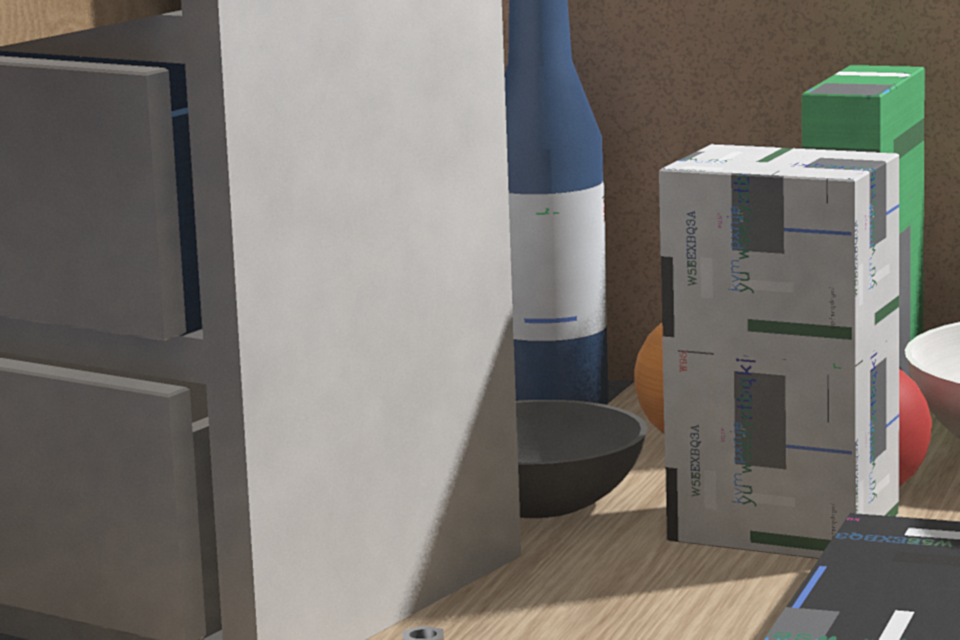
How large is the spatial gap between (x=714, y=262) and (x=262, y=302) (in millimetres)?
226

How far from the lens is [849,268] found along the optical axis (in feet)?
3.526

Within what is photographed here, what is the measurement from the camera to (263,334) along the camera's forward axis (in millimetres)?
965

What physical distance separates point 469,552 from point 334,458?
10.9 centimetres

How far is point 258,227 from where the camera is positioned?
0.956m

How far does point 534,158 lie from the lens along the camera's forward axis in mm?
1302

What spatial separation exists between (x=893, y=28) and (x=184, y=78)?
14.86 inches

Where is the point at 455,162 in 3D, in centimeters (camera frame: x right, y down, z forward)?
(-1.0, -6.3, 105.6)

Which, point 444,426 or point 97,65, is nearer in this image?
point 97,65

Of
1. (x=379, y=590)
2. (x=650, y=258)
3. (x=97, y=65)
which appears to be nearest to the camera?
(x=97, y=65)

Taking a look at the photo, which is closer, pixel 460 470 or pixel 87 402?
pixel 87 402

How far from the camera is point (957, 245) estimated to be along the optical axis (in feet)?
4.420

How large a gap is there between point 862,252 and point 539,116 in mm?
266

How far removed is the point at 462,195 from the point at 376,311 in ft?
0.231

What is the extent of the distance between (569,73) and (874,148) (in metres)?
0.169

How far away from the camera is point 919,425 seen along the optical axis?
3.836 feet

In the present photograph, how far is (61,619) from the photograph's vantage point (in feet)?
3.414

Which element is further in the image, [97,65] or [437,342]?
[437,342]

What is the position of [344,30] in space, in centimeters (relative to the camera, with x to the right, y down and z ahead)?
(-5.1, -10.9, 98.6)

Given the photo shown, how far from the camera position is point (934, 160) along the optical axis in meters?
1.338

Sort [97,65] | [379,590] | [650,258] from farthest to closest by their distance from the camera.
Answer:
1. [650,258]
2. [379,590]
3. [97,65]

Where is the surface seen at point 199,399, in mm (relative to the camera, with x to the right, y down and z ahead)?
(-128, 36, 1203)

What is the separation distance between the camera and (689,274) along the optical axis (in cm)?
110.7
